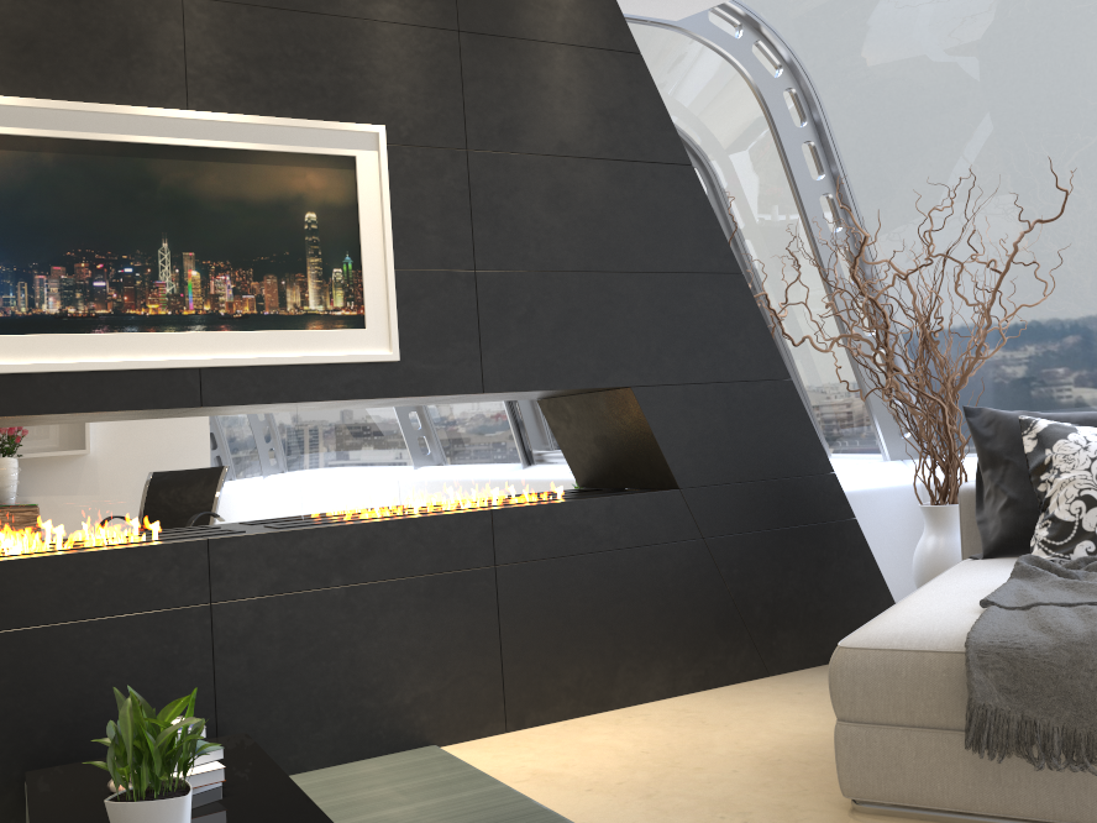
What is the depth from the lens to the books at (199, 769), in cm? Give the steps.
Edges: (109, 790), (223, 747)
Real size across the view ~ 30.1 cm
Size in pixels = sqrt((223 - 109)**2 + (790 - 747)**2) = 122 px
Focal length ~ 1100 px
Depth = focal length * real size / size in pixels = 1100 * 30.1 / 122 = 271.4 cm
